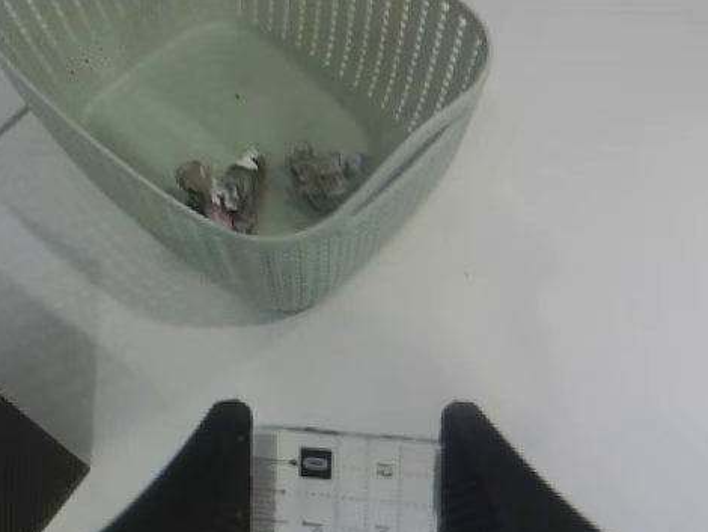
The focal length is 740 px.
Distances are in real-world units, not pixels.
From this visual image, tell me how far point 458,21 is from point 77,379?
226 mm

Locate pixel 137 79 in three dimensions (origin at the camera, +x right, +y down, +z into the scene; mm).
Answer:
(-119, -103, 407)

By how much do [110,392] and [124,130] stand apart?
0.476ft

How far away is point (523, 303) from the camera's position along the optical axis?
34.6 centimetres

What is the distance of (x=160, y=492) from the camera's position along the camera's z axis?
0.292 feet

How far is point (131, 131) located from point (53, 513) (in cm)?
19.4

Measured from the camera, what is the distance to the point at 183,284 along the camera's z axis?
1.146 ft

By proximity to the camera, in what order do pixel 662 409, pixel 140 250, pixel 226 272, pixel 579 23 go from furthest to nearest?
pixel 579 23 → pixel 140 250 → pixel 662 409 → pixel 226 272

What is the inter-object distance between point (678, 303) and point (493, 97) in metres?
0.14

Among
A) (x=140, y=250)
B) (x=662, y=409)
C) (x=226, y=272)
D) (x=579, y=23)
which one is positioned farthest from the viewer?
(x=579, y=23)

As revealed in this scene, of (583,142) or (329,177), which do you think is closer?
(329,177)

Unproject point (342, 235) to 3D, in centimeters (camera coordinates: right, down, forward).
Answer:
(-0.4, -1.1, 27.1)

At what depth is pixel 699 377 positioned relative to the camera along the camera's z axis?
0.33 meters

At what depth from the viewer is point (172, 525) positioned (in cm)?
8.2

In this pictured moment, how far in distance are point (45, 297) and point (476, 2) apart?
296 millimetres

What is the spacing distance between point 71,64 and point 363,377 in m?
0.22

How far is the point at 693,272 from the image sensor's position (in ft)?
1.17

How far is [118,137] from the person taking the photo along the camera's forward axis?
38.8 centimetres

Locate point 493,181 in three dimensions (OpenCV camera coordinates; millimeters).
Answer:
(71, -43, 380)

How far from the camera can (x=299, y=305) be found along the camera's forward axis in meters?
0.32

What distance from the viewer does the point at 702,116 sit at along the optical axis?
1.319ft

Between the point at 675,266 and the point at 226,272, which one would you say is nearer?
the point at 226,272

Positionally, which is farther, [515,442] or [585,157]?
[585,157]
